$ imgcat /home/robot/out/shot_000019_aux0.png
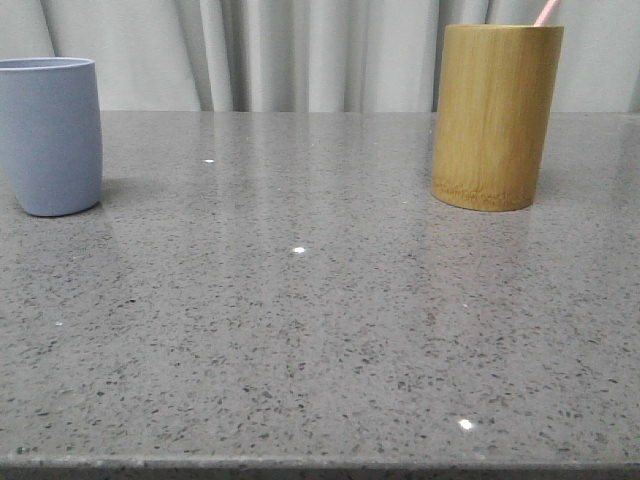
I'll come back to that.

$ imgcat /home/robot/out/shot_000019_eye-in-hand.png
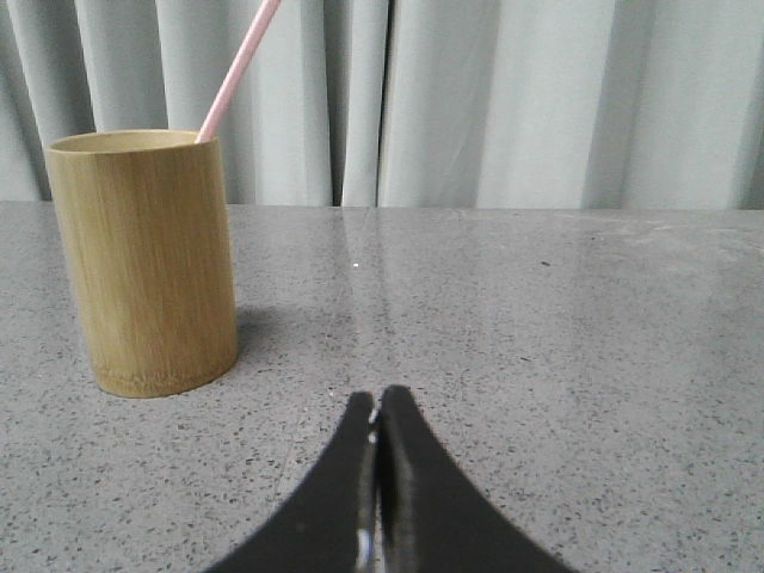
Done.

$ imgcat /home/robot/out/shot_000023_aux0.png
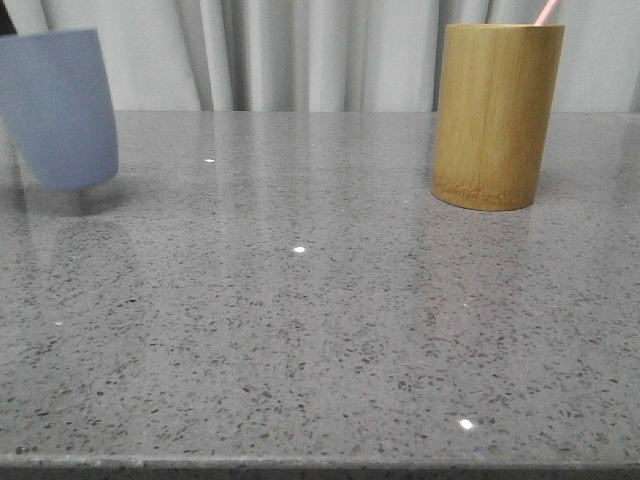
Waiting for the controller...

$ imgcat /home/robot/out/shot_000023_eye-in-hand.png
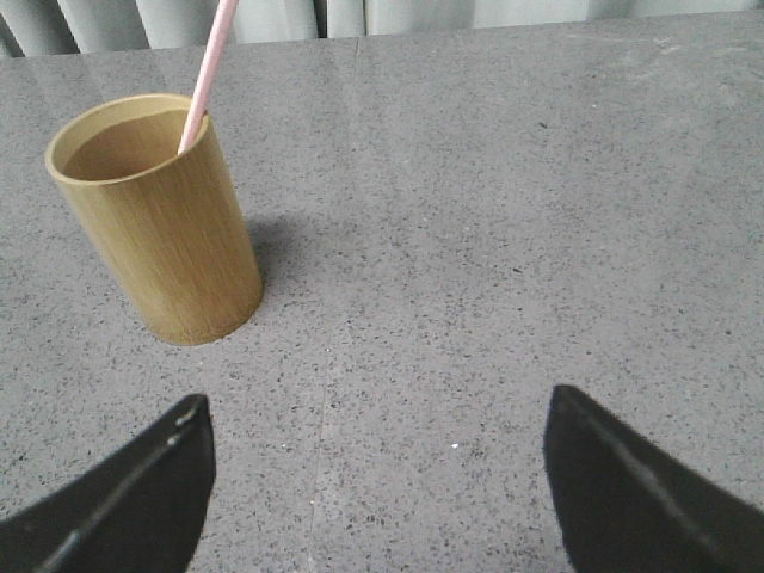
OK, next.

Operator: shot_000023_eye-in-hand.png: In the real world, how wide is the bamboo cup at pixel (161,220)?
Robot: Roughly 3.0 inches.
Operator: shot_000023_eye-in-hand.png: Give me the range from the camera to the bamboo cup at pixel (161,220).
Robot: Roughly 11.4 inches.
